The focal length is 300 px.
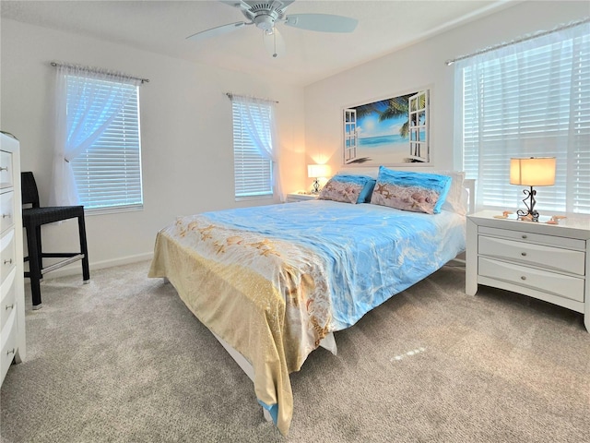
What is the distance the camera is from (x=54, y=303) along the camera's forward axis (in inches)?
95.9

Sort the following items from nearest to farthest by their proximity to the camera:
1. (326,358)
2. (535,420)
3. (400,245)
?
(535,420) → (326,358) → (400,245)

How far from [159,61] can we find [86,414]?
354 cm

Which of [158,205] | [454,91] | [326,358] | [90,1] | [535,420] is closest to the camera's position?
[535,420]

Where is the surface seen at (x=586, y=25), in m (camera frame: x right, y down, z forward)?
(2.17, -1.46, 2.25)

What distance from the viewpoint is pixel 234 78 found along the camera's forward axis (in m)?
4.12

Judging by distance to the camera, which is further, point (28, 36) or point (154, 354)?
point (28, 36)

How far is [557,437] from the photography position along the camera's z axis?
1148 millimetres

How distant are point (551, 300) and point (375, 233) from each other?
4.18 ft

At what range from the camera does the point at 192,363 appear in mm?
1656

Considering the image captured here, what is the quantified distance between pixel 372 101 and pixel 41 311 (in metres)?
3.97

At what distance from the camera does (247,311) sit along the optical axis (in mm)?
1329

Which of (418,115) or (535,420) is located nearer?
(535,420)

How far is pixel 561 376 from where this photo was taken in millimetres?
1481

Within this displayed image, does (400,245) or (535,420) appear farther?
(400,245)

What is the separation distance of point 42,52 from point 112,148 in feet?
3.25

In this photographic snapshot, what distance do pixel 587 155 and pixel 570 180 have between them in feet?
0.68

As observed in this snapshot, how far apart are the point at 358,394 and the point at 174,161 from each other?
331 cm

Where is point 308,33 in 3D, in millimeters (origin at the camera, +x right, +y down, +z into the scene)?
(135, -1893, 3049)

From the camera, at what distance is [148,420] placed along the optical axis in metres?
1.27

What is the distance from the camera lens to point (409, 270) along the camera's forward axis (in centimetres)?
210

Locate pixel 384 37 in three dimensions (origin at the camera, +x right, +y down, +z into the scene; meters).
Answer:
(0.94, -1.92, 3.15)

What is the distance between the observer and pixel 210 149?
400cm
